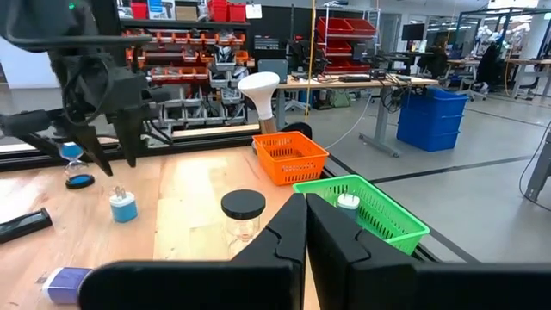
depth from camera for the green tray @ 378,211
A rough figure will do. About 16 in
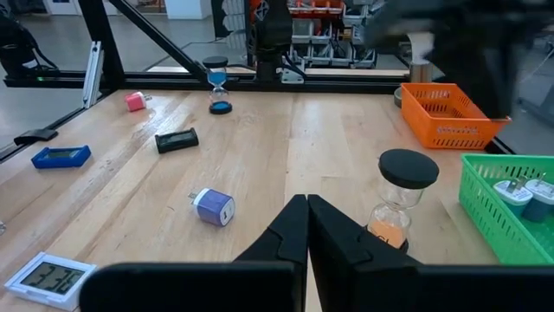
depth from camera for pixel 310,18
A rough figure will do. About 86 in
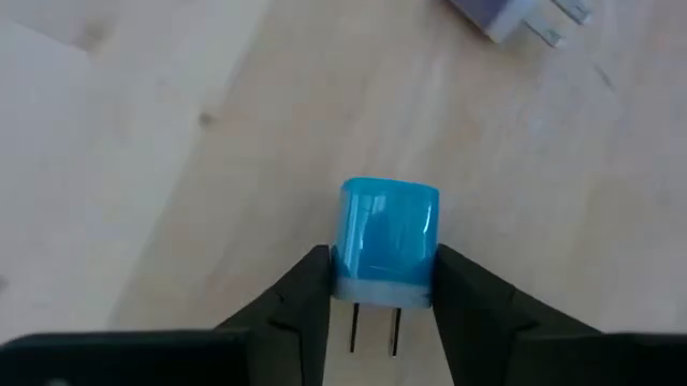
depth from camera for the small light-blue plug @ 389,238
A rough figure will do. About 4 in
